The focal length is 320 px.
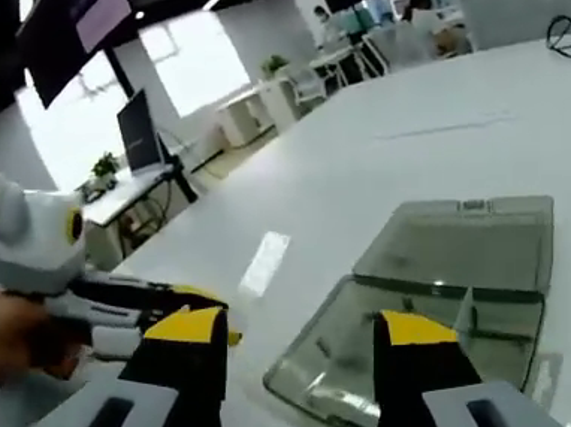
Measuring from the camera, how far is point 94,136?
3972mm

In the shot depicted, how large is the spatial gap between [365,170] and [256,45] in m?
5.618

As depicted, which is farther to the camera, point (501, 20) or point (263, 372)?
point (501, 20)

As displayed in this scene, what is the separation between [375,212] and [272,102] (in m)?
3.753

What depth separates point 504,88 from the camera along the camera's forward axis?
0.495m

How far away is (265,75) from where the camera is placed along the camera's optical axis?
4.117m

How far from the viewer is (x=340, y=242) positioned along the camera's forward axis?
0.383 metres

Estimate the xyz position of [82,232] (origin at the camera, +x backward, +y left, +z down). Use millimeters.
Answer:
(-204, 152, 19)

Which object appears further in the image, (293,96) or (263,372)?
(293,96)

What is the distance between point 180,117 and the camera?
4690mm

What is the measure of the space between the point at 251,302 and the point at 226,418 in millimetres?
152

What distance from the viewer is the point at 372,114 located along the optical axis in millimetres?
755

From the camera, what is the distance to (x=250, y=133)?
4666 millimetres

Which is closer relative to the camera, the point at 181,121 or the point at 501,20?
the point at 501,20

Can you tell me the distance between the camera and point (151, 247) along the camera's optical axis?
699 mm

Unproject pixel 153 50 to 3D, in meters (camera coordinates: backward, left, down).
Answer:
(-4.358, 2.222, -2.602)

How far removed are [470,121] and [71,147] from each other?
4.852m
